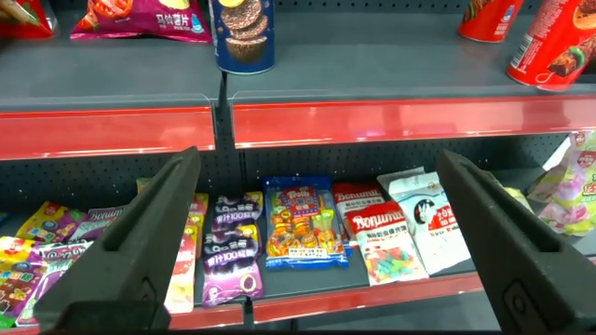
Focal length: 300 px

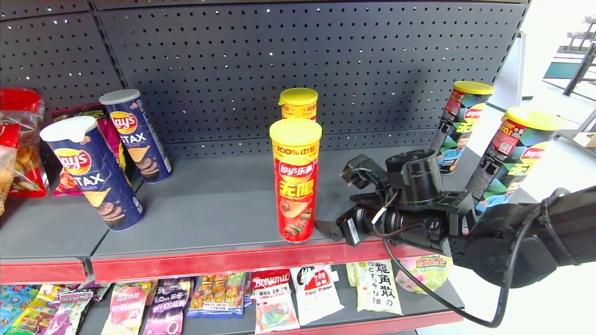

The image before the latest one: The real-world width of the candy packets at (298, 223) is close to 159 millimeters.
